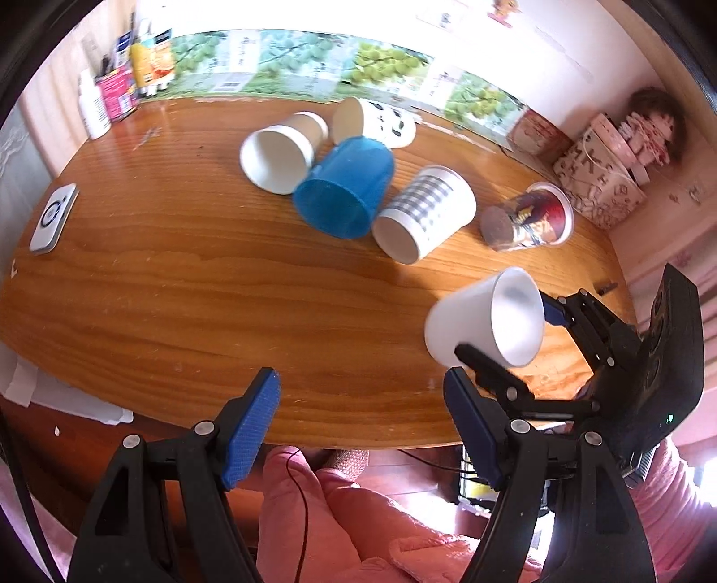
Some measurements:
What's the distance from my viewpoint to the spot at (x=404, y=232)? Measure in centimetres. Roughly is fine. approximately 22 cm
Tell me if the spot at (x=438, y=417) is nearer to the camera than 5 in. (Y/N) N
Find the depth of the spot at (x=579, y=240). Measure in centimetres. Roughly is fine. approximately 40 cm
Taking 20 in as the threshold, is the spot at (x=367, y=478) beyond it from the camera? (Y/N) Y
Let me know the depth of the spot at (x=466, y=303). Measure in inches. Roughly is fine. approximately 7 in
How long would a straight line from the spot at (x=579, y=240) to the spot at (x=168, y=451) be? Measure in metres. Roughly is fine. approximately 0.62 m
